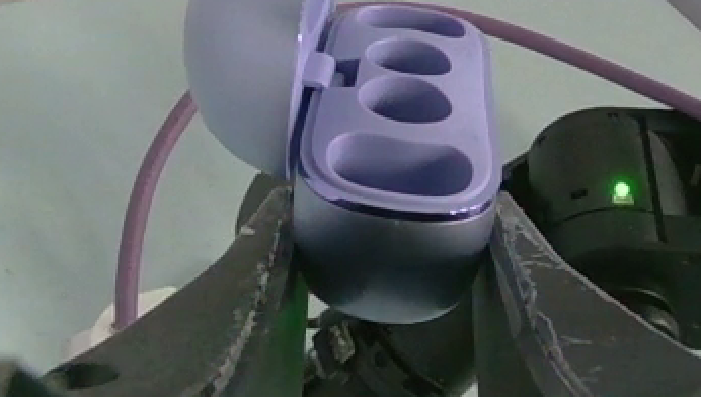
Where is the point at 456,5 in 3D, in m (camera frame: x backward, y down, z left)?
(-0.796, -0.181, -0.100)

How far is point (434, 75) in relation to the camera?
0.128 metres

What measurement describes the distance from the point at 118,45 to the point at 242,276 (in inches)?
22.45

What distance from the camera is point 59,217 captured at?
53.9cm

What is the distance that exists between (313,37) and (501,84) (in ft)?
2.090

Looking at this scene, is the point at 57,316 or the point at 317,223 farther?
the point at 57,316

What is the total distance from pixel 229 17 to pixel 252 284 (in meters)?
0.037

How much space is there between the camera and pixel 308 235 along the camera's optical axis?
0.115 m

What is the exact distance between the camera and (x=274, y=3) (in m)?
0.116

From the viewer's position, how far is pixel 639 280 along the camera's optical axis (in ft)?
0.931

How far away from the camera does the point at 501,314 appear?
3.92 inches

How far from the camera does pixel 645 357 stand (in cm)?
8.0

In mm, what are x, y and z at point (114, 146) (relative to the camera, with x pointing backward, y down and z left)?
(-582, -35, 153)

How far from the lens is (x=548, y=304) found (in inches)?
3.74

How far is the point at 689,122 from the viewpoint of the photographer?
312 mm

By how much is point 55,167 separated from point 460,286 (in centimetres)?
48.5

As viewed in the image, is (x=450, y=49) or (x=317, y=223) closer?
(x=317, y=223)

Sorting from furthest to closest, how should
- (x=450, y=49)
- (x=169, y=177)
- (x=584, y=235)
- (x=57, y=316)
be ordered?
1. (x=169, y=177)
2. (x=57, y=316)
3. (x=584, y=235)
4. (x=450, y=49)

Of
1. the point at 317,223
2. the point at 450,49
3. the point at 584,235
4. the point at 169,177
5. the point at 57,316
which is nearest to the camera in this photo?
the point at 317,223

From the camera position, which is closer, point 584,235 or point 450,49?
point 450,49

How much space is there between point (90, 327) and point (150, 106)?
17.3 centimetres

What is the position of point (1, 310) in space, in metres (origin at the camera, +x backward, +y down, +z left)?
(-0.493, 0.059, 0.188)

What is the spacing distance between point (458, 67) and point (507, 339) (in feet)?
0.182
